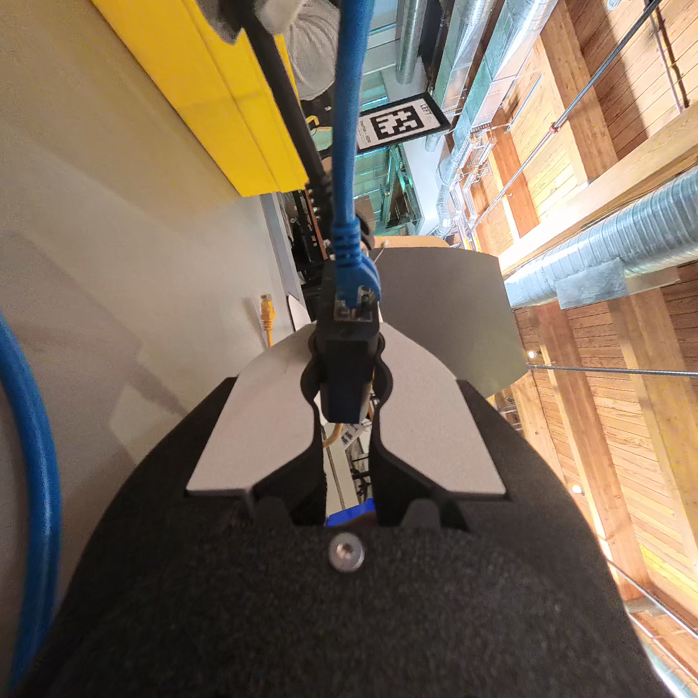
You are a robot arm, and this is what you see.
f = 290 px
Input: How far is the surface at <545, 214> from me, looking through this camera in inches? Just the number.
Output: 149.4
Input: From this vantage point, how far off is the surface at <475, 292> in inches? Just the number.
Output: 23.3
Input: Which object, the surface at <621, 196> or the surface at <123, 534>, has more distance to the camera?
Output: surface at <621, 196>
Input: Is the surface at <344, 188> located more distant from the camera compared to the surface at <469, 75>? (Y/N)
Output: N
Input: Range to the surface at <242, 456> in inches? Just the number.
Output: 2.7
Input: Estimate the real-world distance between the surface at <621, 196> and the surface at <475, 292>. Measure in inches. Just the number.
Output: 103.7
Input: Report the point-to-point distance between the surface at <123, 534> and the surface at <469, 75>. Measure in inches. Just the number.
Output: 222.3
